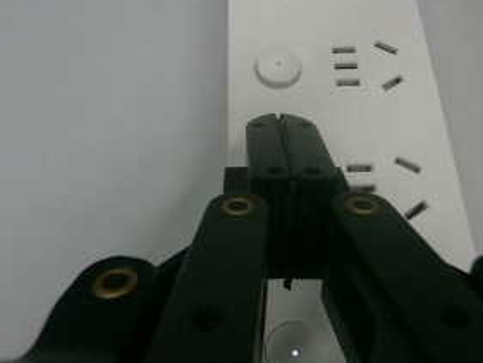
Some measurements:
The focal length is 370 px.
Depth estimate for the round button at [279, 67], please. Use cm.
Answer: Estimated at 12.4 centimetres.
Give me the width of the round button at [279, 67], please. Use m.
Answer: 0.015 metres or so.
